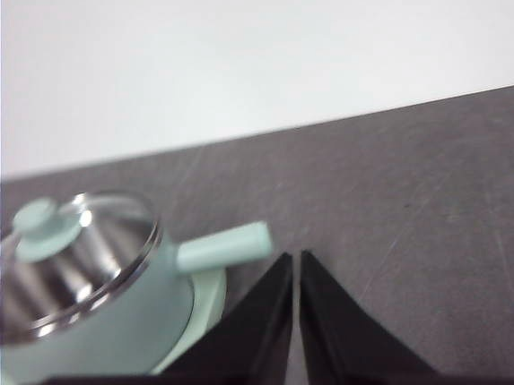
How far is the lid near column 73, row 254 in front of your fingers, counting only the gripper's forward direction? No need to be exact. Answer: 16 cm.
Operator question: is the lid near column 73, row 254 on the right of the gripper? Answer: Nope.
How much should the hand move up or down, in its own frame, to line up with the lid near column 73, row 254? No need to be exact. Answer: Down 10 cm.
